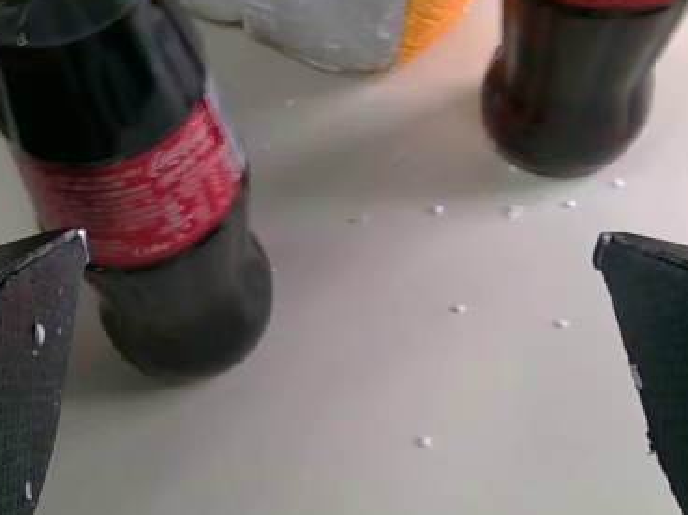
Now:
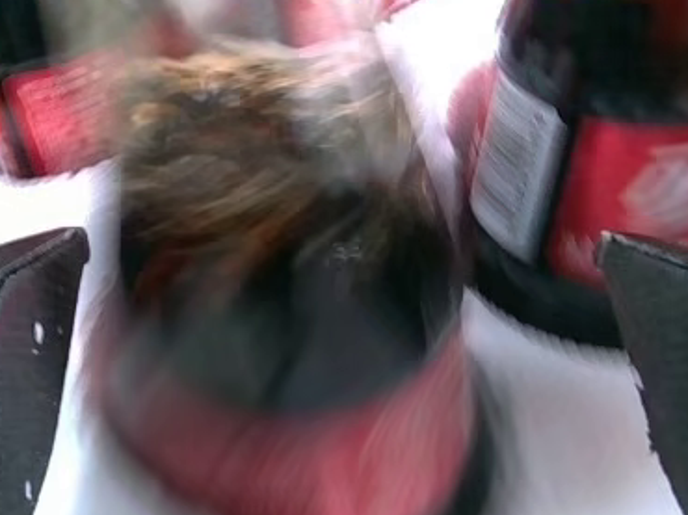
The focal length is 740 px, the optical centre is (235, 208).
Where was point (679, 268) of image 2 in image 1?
on the gripper
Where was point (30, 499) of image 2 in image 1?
on the gripper
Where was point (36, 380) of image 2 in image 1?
on the gripper
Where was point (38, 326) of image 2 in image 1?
on the gripper
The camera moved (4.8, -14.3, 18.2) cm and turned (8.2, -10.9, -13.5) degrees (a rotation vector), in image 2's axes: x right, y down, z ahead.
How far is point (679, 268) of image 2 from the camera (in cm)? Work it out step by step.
Match in image 1: it moves with the camera, so can't triangulate
Estimated depth ≈ 8.1 cm
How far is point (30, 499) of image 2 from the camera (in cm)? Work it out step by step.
Match in image 1: it moves with the camera, so can't triangulate
Estimated depth ≈ 7.6 cm
